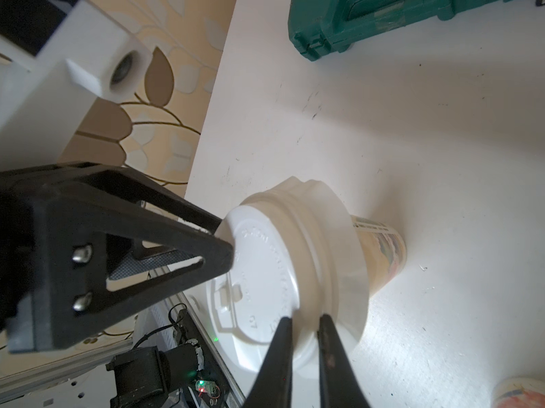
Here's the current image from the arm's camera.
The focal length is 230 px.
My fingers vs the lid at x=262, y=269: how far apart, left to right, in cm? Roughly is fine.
left: 2 cm
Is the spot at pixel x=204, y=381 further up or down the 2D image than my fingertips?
down
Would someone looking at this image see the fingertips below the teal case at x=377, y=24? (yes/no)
yes
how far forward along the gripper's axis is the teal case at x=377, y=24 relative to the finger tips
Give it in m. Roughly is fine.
0.25 m
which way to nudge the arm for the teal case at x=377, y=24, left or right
right
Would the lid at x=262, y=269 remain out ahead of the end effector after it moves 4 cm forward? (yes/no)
no
